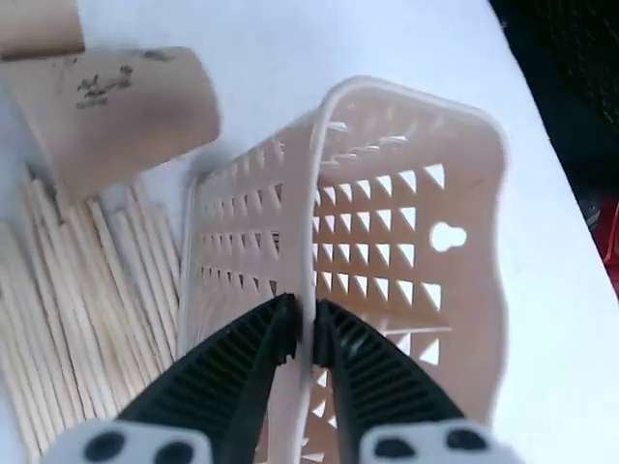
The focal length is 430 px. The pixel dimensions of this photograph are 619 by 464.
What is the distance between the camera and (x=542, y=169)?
0.375 meters

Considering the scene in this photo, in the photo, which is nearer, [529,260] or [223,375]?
[223,375]

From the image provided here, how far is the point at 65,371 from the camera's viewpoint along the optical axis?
0.791ft

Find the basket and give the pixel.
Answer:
(405, 221)

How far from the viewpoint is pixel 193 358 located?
0.099 m

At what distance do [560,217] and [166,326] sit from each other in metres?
0.330

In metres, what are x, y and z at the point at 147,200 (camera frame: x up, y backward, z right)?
(0.019, -0.259, -0.103)

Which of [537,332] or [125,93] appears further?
[537,332]

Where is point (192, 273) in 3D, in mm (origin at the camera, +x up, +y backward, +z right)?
(-23, -251, -73)

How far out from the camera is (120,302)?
25.2 centimetres

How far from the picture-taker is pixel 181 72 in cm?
22.5

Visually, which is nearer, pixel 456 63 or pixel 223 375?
pixel 223 375

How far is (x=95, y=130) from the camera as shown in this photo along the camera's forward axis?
0.199 m

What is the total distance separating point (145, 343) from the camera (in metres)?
0.256

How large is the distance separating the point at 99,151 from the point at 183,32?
111 mm

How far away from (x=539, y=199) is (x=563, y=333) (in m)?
0.117

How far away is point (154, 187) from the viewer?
261 mm

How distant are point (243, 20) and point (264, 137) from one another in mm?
77
